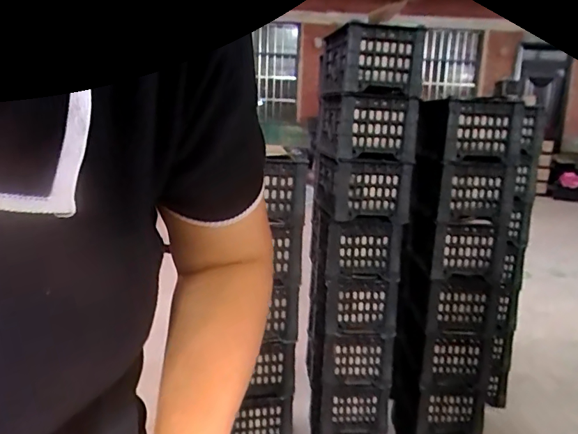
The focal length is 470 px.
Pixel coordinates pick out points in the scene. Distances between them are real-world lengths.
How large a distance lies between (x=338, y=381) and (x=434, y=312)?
1.096 feet

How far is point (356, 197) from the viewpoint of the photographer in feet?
4.041

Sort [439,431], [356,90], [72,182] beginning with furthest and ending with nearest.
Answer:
1. [439,431]
2. [356,90]
3. [72,182]

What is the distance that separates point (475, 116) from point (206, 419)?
1.166 m

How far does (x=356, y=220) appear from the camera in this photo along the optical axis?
1.242 metres

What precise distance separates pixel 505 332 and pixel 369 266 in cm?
80.2

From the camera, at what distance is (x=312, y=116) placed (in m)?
1.758

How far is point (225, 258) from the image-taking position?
0.353 metres

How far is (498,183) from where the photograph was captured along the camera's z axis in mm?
1233

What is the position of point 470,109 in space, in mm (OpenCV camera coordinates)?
(460, -273, 1199)

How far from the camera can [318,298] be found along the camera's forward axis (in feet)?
4.900

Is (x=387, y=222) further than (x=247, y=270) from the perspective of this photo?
Yes

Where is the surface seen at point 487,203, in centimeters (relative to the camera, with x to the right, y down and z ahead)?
(52.0, -3.6, 123.7)

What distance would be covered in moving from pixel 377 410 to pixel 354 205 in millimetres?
613

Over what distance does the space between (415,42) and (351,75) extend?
0.551ft

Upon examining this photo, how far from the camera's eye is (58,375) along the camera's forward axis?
26.5 centimetres

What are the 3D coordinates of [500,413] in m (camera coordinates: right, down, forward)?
(0.850, 0.789, 1.902)

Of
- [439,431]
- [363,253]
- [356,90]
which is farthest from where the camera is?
[439,431]

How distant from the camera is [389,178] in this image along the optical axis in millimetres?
1211

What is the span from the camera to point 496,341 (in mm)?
1766

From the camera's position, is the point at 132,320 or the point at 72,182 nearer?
the point at 72,182

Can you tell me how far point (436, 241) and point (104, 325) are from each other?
110.8 cm

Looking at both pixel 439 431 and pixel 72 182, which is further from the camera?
pixel 439 431
